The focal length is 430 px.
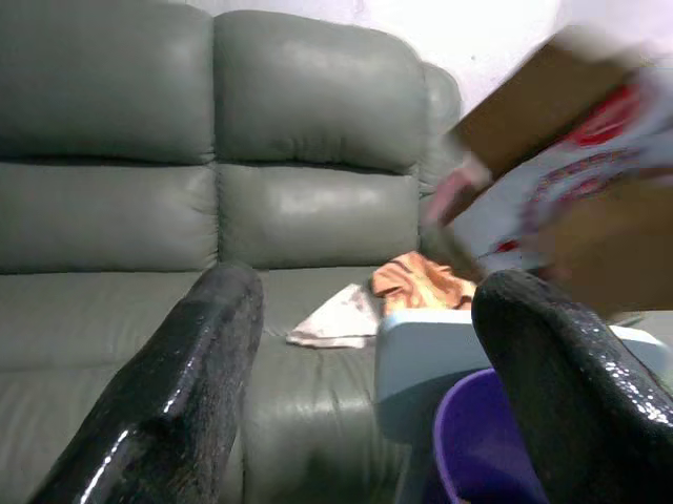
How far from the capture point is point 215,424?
0.225ft

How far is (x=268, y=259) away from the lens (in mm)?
1003

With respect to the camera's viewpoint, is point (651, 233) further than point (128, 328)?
No

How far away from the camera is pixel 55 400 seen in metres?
0.57

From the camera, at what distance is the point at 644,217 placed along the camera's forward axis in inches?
7.23

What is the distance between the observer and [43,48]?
83.9 centimetres

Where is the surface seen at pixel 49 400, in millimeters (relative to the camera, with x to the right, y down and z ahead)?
(-393, 203, 574)

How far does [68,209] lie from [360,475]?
76.7 centimetres

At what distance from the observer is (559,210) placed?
0.21 meters

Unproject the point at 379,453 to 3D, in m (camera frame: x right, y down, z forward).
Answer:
(0.059, 0.306, 0.642)

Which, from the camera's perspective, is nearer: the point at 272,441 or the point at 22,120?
the point at 272,441

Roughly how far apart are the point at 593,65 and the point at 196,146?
917 millimetres

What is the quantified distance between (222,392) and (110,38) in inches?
40.33

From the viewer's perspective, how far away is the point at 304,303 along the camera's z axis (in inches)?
35.06

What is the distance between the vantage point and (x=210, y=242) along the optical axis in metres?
0.98

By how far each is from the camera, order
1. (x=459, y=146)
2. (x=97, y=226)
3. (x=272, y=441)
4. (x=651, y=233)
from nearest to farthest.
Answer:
(x=651, y=233)
(x=459, y=146)
(x=272, y=441)
(x=97, y=226)

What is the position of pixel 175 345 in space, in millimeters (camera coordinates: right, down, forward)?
(-25, 15, 66)

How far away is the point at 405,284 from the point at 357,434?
1.275 ft

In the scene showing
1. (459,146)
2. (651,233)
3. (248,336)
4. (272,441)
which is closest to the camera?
(248,336)

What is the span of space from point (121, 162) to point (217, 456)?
99.9cm

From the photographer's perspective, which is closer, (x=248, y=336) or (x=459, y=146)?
(x=248, y=336)

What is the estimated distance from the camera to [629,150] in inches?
6.95
